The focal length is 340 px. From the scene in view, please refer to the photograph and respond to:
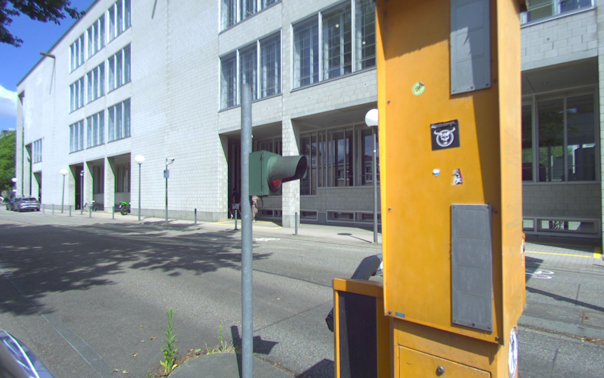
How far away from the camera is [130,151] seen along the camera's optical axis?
25.8 meters

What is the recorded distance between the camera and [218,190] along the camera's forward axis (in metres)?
18.6

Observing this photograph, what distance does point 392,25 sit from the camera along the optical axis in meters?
1.11

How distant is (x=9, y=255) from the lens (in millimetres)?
7976

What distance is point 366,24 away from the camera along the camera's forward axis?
3.80ft

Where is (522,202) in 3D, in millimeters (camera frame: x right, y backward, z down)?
(7442, -11640, 454)

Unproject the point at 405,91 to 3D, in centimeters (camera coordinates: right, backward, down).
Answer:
(42, -141, -39)

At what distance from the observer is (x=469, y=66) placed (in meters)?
1.24

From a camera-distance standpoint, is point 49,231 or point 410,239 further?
point 49,231

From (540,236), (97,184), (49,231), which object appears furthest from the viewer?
(97,184)

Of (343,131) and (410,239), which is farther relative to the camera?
(343,131)

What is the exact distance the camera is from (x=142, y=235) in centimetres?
1223

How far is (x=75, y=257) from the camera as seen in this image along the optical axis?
7697 millimetres

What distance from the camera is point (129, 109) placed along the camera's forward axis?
1079 inches

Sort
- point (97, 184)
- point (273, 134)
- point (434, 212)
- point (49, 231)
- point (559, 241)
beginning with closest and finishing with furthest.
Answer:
point (434, 212), point (559, 241), point (49, 231), point (273, 134), point (97, 184)

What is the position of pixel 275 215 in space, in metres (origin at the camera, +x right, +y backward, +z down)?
(-1.52, -19.58, 1.47)

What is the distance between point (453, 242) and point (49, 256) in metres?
10.6

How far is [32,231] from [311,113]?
12.4m

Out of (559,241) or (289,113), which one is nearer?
(559,241)

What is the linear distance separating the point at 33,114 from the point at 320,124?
49.9 metres

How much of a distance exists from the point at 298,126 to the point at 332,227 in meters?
4.69

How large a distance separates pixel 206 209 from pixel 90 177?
2072 centimetres

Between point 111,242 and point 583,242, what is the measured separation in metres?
13.8
